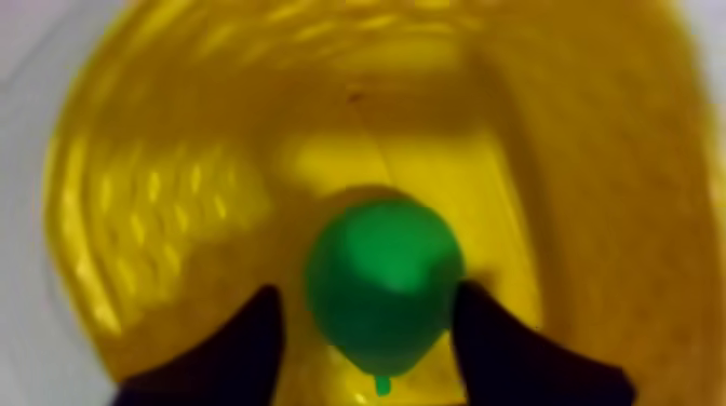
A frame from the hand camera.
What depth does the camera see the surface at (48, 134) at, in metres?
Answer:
Roughly 0.254m from the viewpoint.
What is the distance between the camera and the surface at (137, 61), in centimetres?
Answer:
That's 12.5cm.
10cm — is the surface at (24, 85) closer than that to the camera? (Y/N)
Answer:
N
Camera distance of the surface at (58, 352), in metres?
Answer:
Looks like 0.278m.
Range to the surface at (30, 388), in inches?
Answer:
I'd say 11.9in.
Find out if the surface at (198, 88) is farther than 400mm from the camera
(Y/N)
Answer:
N
